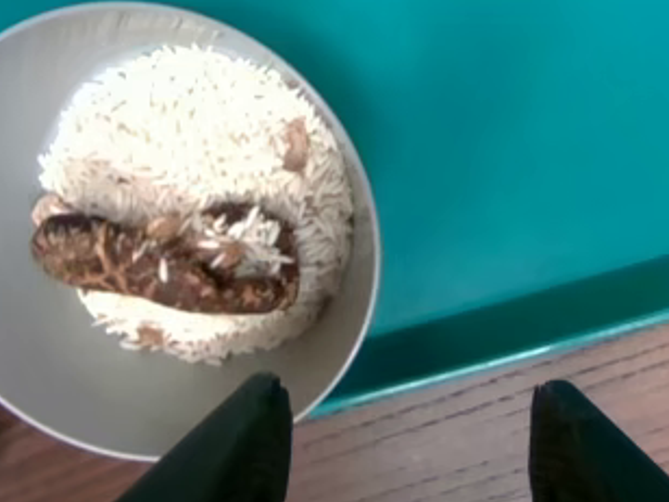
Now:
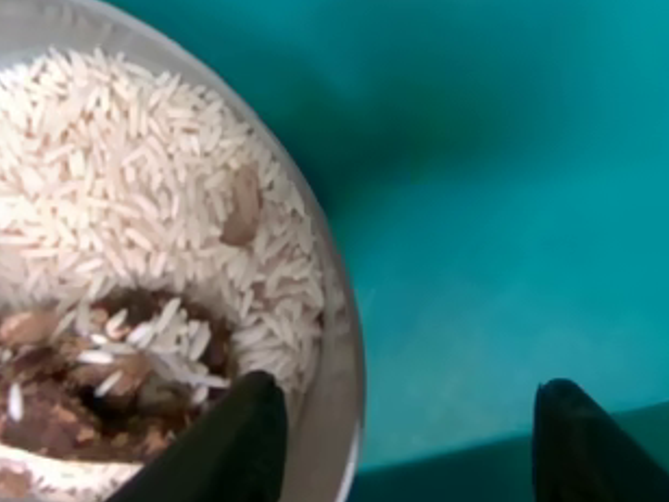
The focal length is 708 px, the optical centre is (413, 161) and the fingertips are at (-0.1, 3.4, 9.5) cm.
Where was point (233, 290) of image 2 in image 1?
[292, 201]
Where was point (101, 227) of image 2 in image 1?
[204, 163]
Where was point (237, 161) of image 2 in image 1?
[291, 116]
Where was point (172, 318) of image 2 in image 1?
[254, 219]
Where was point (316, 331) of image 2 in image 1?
[348, 228]
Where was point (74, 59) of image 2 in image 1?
[178, 52]
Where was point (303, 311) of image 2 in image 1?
[339, 215]
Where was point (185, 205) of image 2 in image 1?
[258, 146]
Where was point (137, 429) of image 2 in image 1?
[238, 287]
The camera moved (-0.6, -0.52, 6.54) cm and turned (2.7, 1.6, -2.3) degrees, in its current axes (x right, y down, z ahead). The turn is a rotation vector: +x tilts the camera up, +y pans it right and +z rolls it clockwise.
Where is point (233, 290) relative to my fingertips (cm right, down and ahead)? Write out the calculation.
Same point in image 1: (292, 201)
Lens distortion: small
With the camera's turn undone = (292, 201) rotated by (-2.7, -1.6, 2.3) degrees = (269, 230)
Parallax in y = 230 - 290 = -60 px
Pixels from centre = 230 - 161 = 69 px
Depth = (focal length · move down - pixels from centre · move ahead) / parallax = (708 · (-0.52) - 69 · 6.54) / (-60) = (-368.16 - 451.26) / (-60) = -819.42 / (-60) = 13.7 cm
Right of the camera = (x - centre x) · depth / focal length = (233 - 413) · 13.7 / 708 = -3.5 cm
Down from the camera = (y - centre y) · depth / focal length = (290 - 161) · 13.7 / 708 = 2.5 cm
From the fingertips = (right, down, depth) - fingertips = (-3.5, 2.5, 13.7) - (-0.1, 3.4, 9.5) = (-3.4, -0.9, 4.2) cm
Between the fingers? no
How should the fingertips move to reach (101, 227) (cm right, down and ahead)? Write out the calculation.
Same point in image 1: (204, 163)
Lens distortion: small
With the camera's turn undone = (204, 163) rotated by (-2.7, -1.6, 2.3) degrees = (182, 188)
Parallax in x = 182 - 101 = 81 px
Pixels from centre = 182 - 413 = -231 px
Depth = (focal length · move right - pixels from centre · move ahead) / parallax = (708 · (-0.6) - (-231) · 6.54) / 81 = (-424.8 - (-1510.74)) / 81 = 1085.94 / 81 = 13.4 cm
Right of the camera = (x - centre x) · depth / focal length = (101 - 413) · 13.4 / 708 = -5.9 cm
Down from the camera = (y - centre y) · depth / focal length = (227 - 161) · 13.4 / 708 = 1.2 cm
From the fingertips = (right, down, depth) - fingertips = (-5.9, 1.2, 13.4) - (-0.1, 3.4, 9.5) = (-5.8, -2.2, 3.9) cm
Between the fingers? no
